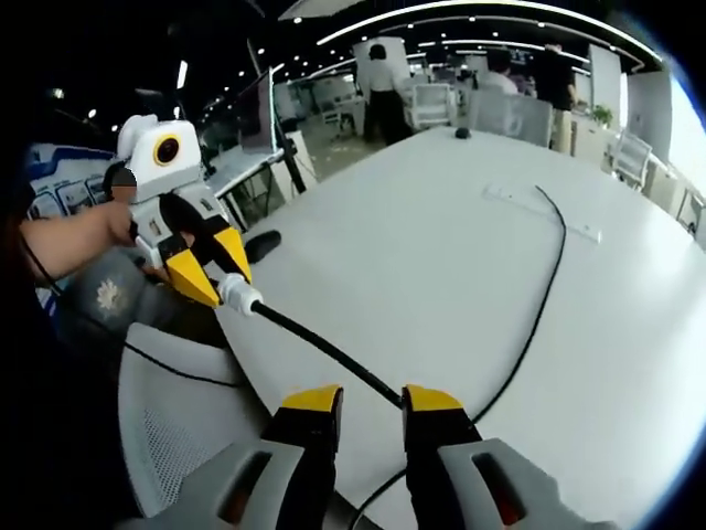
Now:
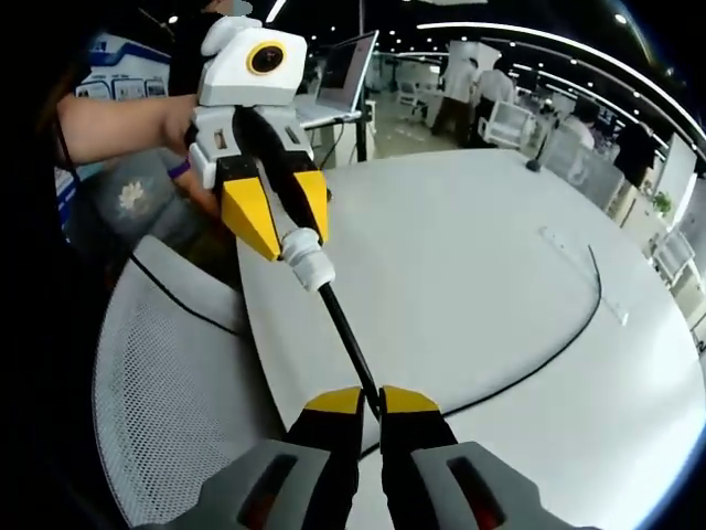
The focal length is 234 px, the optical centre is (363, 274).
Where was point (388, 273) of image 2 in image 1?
[350, 285]
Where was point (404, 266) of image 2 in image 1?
[362, 274]
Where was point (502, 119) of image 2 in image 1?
[424, 101]
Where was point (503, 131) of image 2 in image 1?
[429, 112]
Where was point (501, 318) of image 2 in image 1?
[468, 285]
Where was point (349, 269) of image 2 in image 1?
[314, 295]
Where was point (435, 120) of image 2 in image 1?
[364, 127]
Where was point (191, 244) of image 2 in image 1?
[178, 322]
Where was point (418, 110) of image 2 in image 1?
[346, 123]
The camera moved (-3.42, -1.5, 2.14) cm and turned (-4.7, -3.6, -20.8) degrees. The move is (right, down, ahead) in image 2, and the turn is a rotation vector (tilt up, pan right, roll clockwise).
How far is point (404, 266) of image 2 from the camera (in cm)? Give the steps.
Same point in image 1: (362, 274)
Lens distortion: small
Without the rotation = (362, 274) rotated by (4.7, 3.6, 20.8) degrees = (380, 257)
Parallax in x = 380 - 404 = -24 px
Pixels from centre = 380 - 363 = 17 px
Depth = (focal length * move right - pixels from centre * move ahead) / parallax = (234 * (-3.42) - 17 * 2.14) / (-24) = (-800.28 - 36.38) / (-24) = -836.66 / (-24) = 34.9 cm
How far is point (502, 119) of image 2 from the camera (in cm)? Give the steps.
Same point in image 1: (424, 101)
Lens distortion: too large to triangulate
Depth ≈ 193.5 cm
